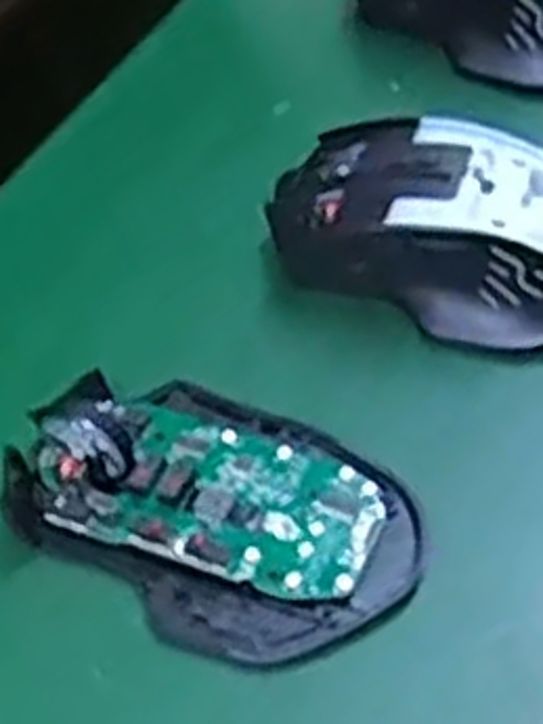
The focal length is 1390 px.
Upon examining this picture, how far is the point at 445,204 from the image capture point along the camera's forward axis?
41.7cm

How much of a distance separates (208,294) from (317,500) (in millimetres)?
102

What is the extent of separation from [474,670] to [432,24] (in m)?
0.258

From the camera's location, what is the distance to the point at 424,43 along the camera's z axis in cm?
52.1

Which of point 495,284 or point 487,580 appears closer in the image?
point 487,580

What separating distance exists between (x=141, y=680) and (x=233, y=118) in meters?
0.233

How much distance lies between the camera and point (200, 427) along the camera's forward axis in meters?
0.406

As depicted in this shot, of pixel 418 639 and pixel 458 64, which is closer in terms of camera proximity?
pixel 418 639

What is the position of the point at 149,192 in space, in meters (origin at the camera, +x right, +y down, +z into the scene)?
(-0.043, -0.061, 0.497)

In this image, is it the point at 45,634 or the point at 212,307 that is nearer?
the point at 45,634

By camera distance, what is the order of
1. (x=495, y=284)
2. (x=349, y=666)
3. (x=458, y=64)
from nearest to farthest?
(x=349, y=666) → (x=495, y=284) → (x=458, y=64)

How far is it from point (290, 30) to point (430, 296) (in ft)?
0.543

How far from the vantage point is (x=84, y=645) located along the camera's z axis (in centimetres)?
37.3

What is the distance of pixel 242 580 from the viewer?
37.1 centimetres

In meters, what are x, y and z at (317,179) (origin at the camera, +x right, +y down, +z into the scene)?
(0.015, -0.058, 0.442)

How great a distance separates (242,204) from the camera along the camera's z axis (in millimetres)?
482

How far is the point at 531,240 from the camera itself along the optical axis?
0.414 metres

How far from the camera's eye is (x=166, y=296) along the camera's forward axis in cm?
46.3

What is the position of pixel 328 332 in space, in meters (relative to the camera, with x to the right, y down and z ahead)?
(0.018, -0.009, 0.435)

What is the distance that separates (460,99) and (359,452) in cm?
16.4

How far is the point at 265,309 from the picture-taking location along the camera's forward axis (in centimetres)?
44.9

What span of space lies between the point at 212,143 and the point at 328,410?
0.139m

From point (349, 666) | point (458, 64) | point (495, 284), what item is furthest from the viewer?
point (458, 64)
